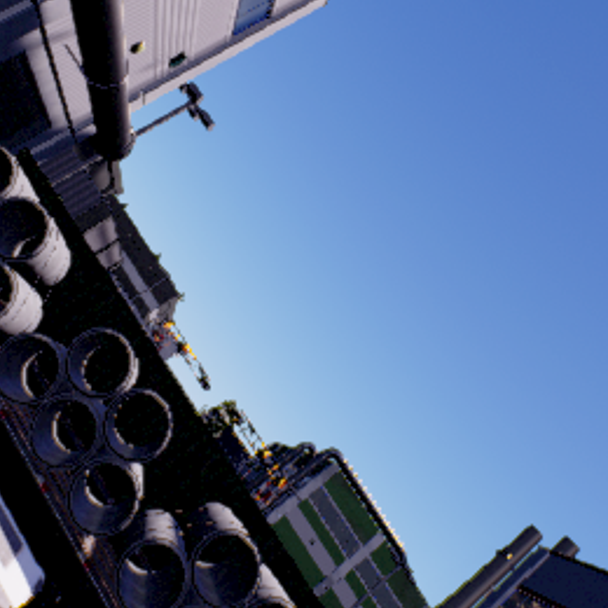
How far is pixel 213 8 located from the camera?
66.4ft

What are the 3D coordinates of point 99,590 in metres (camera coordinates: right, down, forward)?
(-2.39, 3.16, 9.41)

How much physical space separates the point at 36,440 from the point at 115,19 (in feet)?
28.4

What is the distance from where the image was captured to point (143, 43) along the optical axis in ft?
63.6

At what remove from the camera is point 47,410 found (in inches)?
387

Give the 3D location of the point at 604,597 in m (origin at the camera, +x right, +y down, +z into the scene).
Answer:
(12.31, 11.53, 34.67)

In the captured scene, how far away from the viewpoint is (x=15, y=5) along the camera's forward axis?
14182 mm

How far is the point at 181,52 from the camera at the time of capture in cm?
2183

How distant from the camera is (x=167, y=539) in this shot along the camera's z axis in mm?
9504

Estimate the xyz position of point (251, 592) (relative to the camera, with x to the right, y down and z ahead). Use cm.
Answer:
(-65, 321, 959)

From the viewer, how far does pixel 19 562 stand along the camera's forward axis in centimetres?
1295

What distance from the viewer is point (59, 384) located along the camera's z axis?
9.42 metres

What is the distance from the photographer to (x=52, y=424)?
11.1 meters
